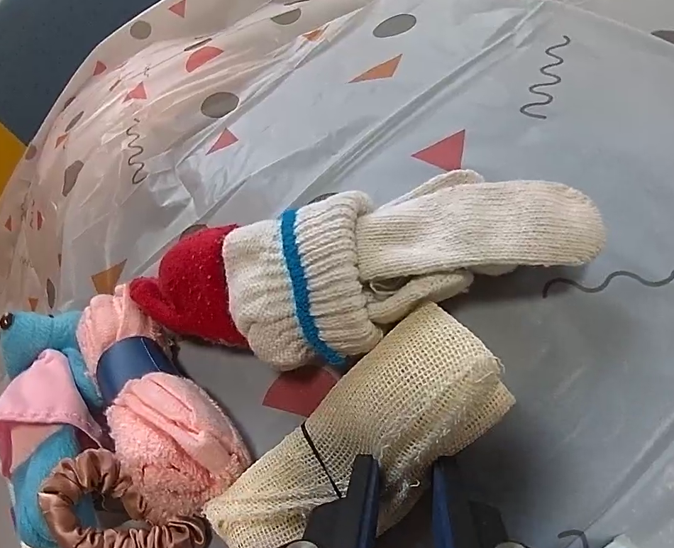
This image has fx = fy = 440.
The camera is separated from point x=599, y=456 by 4.0 inches.
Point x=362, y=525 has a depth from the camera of 3.2 inches.
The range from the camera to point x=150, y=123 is 12.4 inches.
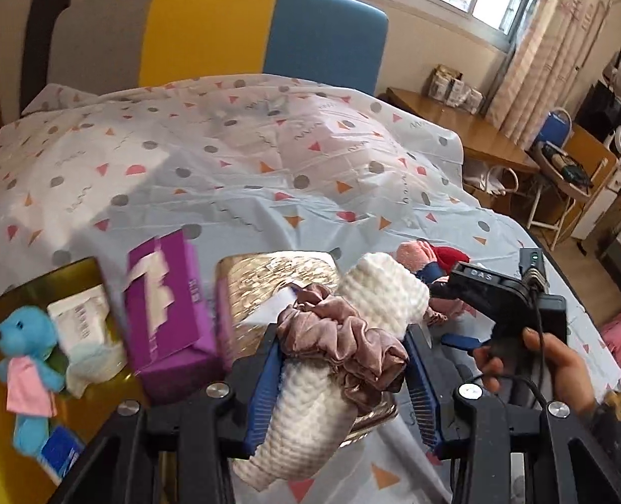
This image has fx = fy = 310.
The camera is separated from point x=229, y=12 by 26.6 inches.
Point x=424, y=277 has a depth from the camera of 16.0 inches.
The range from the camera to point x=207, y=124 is 26.6 inches.
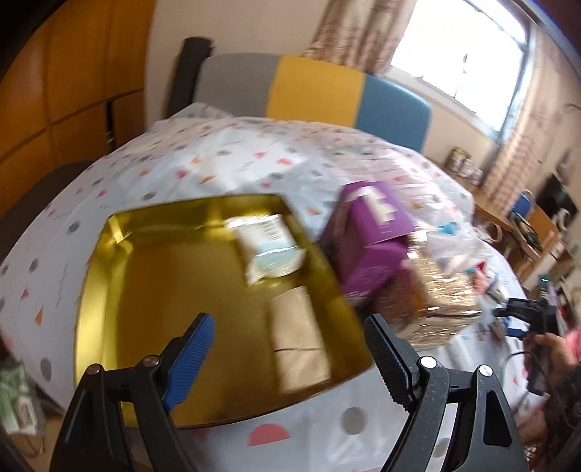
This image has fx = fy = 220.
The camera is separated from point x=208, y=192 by 15.4 inches.
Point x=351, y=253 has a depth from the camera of 8.7 inches.
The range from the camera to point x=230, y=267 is 11.3 inches.
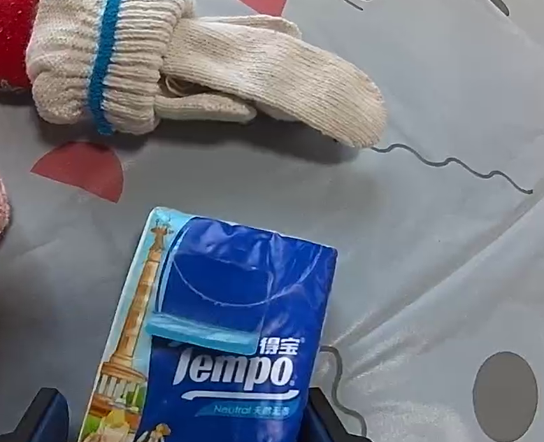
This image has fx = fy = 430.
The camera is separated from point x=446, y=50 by 7.7 inches.
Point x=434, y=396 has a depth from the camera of 4.9 inches.
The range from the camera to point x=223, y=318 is 3.9 inches.
